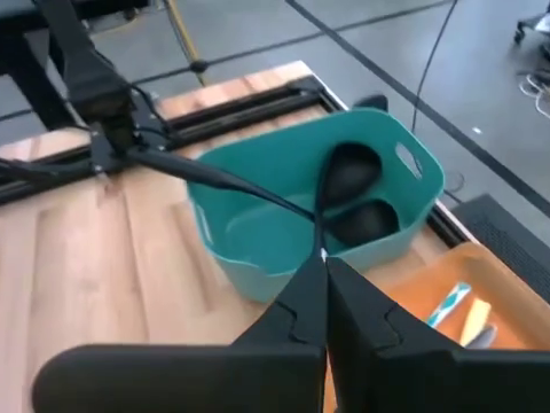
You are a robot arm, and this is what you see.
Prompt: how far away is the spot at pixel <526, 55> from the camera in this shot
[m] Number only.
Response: 2.37

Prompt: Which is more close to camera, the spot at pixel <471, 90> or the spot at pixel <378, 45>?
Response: spot at pixel <471, 90>

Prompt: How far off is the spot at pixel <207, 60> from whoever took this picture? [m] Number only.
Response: 2.87

